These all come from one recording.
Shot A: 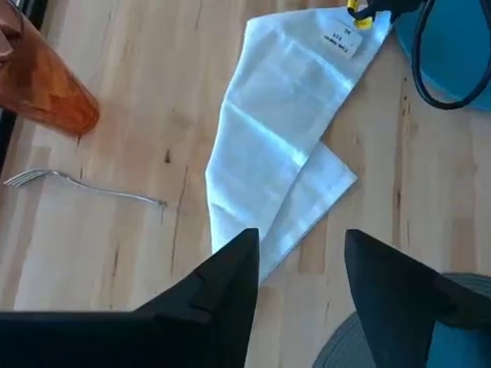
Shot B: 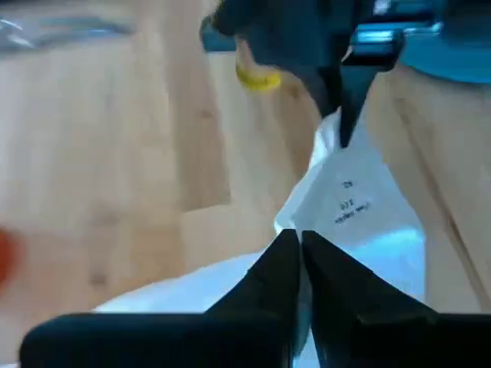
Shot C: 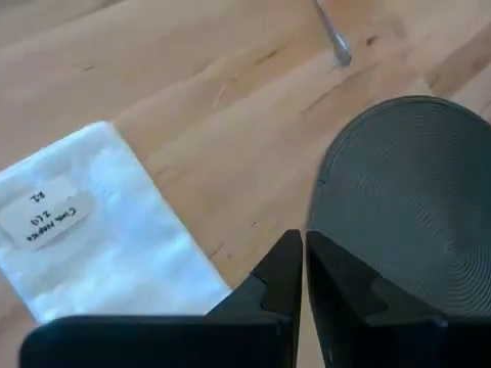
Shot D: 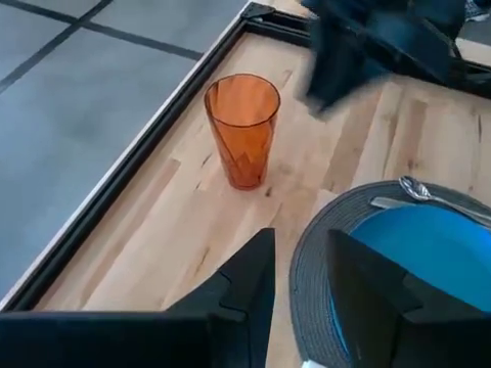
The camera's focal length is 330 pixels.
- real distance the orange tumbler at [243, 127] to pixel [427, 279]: 318mm
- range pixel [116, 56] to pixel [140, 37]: 220mm
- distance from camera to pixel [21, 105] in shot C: 276mm
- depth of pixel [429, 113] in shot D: 600mm
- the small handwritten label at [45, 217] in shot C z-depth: 264mm
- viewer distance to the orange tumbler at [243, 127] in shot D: 392mm
